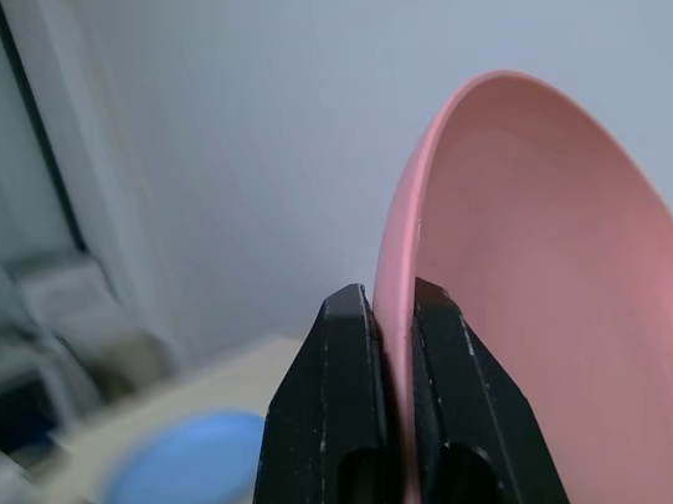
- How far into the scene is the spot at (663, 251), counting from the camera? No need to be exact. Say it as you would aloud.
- Nineteen centimetres
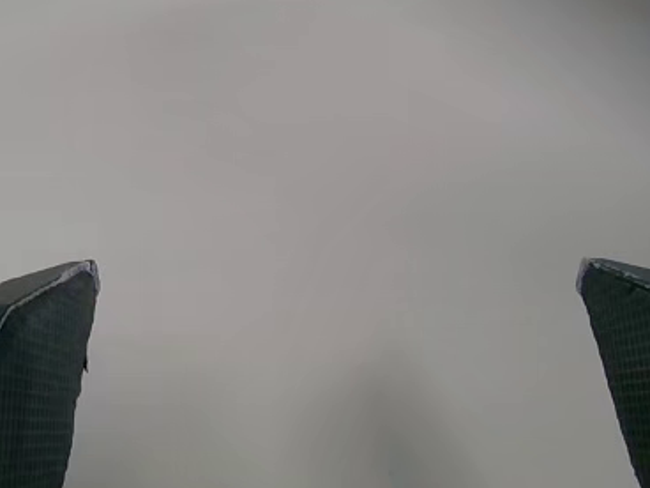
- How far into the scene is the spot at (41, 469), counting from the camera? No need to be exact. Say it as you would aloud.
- Eight centimetres
